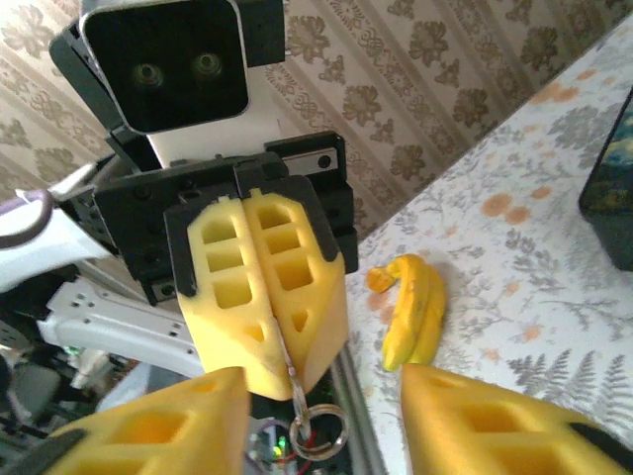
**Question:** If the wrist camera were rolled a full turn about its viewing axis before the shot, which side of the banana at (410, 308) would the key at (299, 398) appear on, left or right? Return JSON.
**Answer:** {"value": "left"}

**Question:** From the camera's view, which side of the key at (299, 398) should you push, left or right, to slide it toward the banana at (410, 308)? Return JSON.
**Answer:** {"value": "left"}

